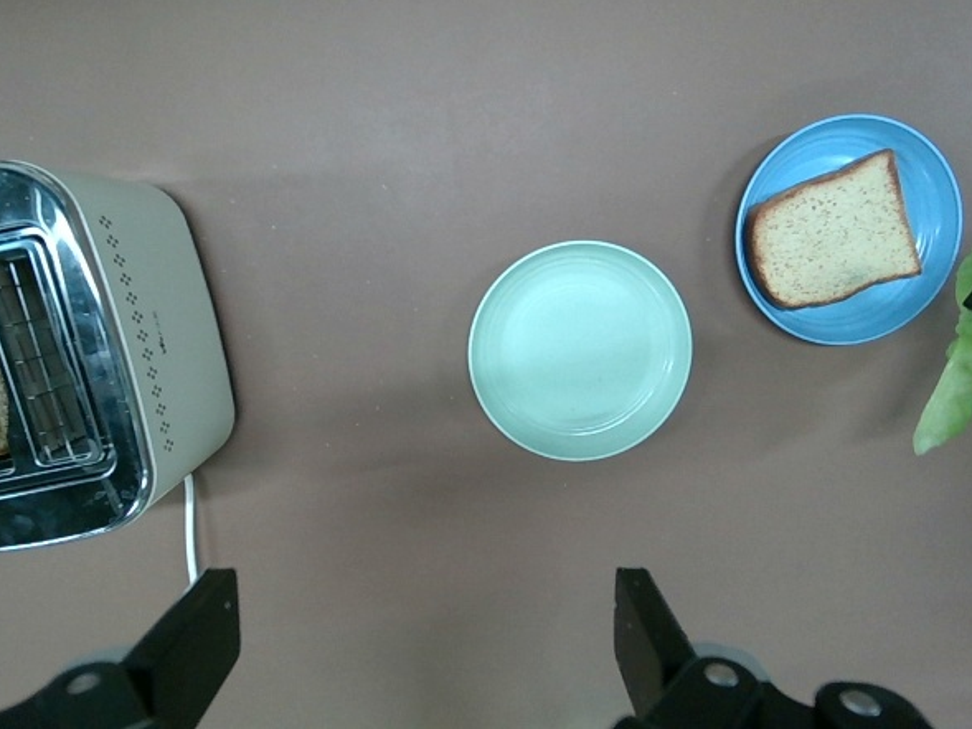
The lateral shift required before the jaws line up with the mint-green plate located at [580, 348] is 11.1 cm to the right.
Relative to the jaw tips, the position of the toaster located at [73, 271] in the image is higher.
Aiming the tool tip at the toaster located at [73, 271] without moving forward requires 23.6 cm to the left and 8.5 cm up.
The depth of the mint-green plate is 58.7 cm.
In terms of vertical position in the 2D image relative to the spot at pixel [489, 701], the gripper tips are further up.
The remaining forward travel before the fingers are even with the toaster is 23.8 cm.
